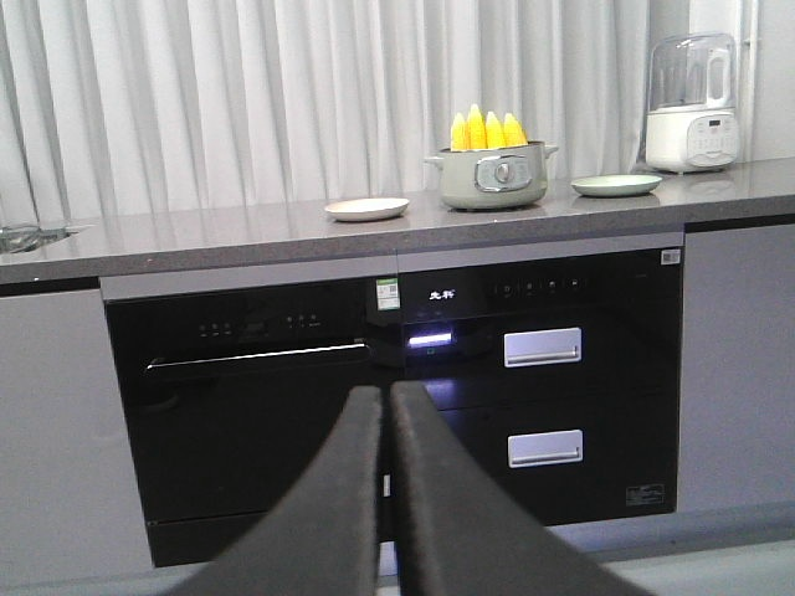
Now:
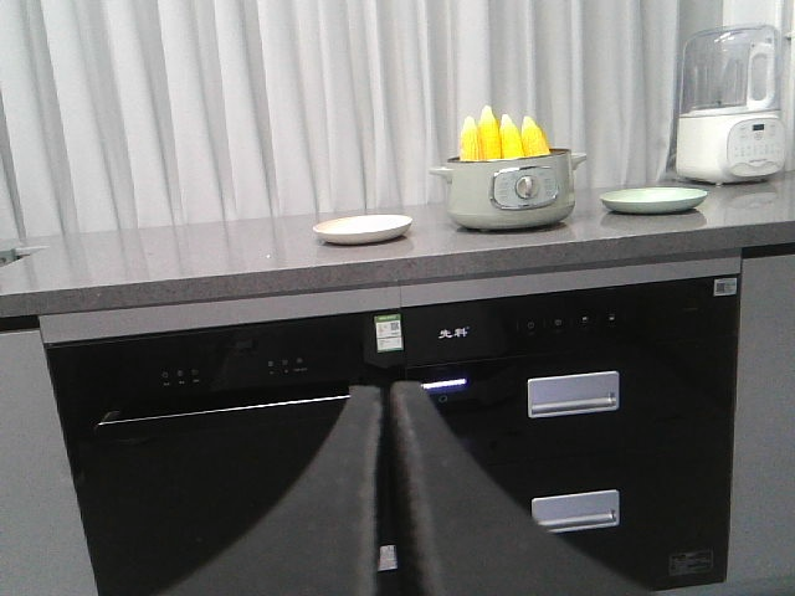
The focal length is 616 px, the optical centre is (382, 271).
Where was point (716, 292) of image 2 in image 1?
[663, 261]
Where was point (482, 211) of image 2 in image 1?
[468, 193]
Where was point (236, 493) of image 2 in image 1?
[260, 428]
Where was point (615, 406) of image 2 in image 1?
[578, 358]
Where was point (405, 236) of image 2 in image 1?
[403, 215]
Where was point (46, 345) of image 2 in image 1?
[105, 302]
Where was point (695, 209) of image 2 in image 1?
[650, 192]
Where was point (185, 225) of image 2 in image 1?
[211, 209]
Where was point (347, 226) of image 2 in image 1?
[353, 207]
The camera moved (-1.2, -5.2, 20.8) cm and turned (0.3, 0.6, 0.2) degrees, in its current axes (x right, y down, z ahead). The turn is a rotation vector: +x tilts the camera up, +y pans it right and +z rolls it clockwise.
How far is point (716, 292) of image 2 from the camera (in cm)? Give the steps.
Match in image 1: (663, 261)
Lens distortion: small
With the camera's turn undone = (663, 261) rotated by (-0.3, -0.6, -0.2) degrees = (655, 263)
Disparity in x = 655 - 716 = -61 px
Pixels from centre = 655 - 382 = 273 px
Depth = (focal length * move right - pixels from centre * move ahead) / disparity = (616 * (-1.2) - 273 * 20.8) / (-61) = (-739.2 - 5678.4) / (-61) = -6417.6 / (-61) = 105.2 cm
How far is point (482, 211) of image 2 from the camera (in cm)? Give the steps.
Match in image 1: (468, 193)
Lens distortion: small
With the camera's turn undone = (468, 193) rotated by (-0.3, -0.6, -0.2) degrees = (461, 196)
Disparity in x = 461 - 482 = -21 px
Pixels from centre = 461 - 382 = 79 px
Depth = (focal length * move right - pixels from centre * move ahead) / disparity = (616 * (-1.2) - 79 * 20.8) / (-21) = (-739.2 - 1643.2) / (-21) = -2382.4 / (-21) = 113.4 cm
